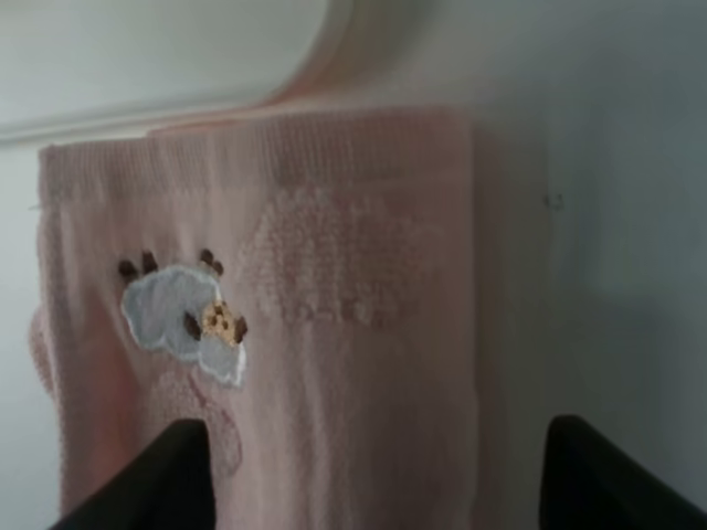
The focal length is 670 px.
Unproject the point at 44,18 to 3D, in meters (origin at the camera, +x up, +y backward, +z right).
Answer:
(0.090, -0.247, -0.113)

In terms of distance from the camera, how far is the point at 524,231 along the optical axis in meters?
0.150

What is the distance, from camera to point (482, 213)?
0.511ft

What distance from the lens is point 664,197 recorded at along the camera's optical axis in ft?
0.434

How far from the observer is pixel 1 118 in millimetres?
272

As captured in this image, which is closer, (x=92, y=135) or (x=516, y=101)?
(x=516, y=101)

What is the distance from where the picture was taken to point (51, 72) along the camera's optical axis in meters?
0.250

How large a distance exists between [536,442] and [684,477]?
0.103ft

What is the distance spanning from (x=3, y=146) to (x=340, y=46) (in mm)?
171

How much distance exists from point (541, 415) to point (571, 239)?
4.1 centimetres

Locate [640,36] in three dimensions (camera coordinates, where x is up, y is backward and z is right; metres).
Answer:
(0.045, -0.132, 0.055)

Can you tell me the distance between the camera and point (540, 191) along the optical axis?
0.147 m

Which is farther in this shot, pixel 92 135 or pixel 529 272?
pixel 92 135

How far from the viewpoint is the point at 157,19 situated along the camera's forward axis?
8.42 inches

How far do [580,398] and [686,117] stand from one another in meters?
0.062

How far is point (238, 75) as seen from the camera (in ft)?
0.645

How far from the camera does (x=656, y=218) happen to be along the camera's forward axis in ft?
0.438

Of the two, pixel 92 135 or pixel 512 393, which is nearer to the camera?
pixel 512 393

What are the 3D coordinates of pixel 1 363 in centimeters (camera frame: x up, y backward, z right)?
(-4.4, -30.5, -15.9)

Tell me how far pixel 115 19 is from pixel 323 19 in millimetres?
89
